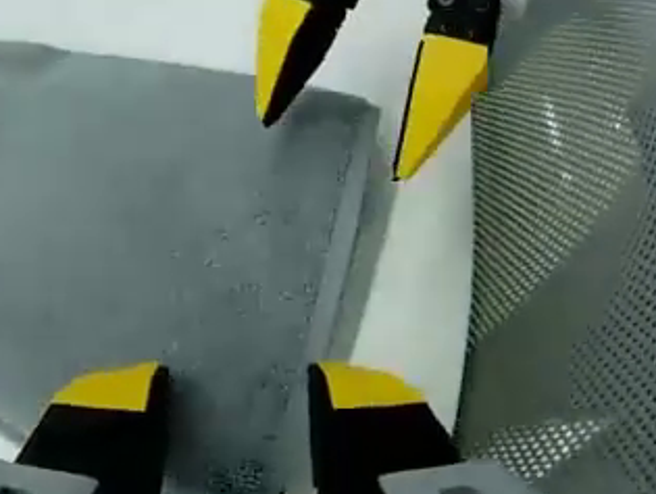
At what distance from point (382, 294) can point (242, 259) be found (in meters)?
0.055

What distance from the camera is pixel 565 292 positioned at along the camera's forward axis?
0.520 ft

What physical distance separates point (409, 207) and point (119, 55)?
195 mm

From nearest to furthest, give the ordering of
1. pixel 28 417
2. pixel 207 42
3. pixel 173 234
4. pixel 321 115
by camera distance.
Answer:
1. pixel 28 417
2. pixel 173 234
3. pixel 321 115
4. pixel 207 42

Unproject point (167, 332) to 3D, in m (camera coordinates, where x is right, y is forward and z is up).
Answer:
(-0.054, 0.143, -0.031)

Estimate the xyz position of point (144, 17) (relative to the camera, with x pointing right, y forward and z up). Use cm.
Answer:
(-12.5, 25.6, 15.6)

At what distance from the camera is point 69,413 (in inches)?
2.99

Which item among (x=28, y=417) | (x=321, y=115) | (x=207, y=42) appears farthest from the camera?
(x=207, y=42)

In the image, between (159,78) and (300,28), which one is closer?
(300,28)

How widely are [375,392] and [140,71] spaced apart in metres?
0.203

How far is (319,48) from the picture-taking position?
15.6cm

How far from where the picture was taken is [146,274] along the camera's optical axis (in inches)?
6.07

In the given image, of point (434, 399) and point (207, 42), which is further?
point (207, 42)

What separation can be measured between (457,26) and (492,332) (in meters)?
0.115

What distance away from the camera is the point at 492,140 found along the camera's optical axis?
21.8 cm

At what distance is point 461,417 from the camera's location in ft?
0.495

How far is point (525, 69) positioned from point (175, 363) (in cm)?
23.5

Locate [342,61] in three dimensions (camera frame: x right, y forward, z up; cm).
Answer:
(1.1, 24.4, 10.8)

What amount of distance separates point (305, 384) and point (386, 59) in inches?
7.70

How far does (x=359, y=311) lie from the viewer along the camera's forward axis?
167 mm

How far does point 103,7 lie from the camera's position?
0.263 m

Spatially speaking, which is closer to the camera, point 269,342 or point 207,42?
point 269,342

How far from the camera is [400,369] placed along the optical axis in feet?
0.513
